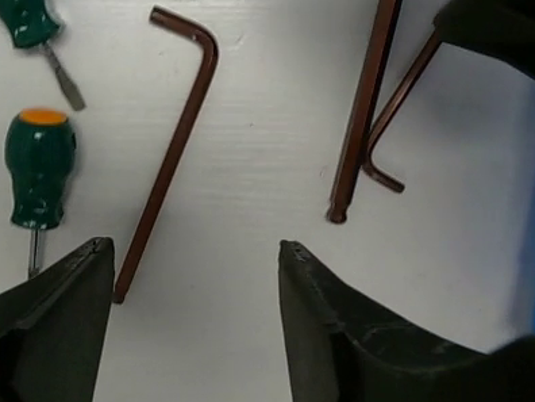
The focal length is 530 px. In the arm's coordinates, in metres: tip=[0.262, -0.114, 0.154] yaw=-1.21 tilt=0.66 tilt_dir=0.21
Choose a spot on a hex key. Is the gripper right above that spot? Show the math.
Hex key: at (164, 18)
Going straight down, the gripper lands at: (173, 163)
Offset right in the picture ~ -0.005 m
Offset up in the picture ~ 0.075 m
Picture right, in the arm's axes = (cos(yaw), sin(yaw)) = (cos(-1.21), sin(-1.21)) = (0.353, -0.936)
Picture up, in the arm's axes = (-sin(yaw), cos(yaw)) = (0.936, 0.353)
Move = offset right * picture right + offset up * picture up = -0.005 * (0.353, -0.936) + 0.075 * (0.936, 0.353) = (0.068, 0.031) m
Goal = tip + move = (0.262, -0.114) + (0.068, 0.031) = (0.330, -0.083) m
Distance to move = sqrt(0.068**2 + 0.031**2) = 0.075 m
Lined up (within 0.02 m)? 0.075 >= 0.02, so no
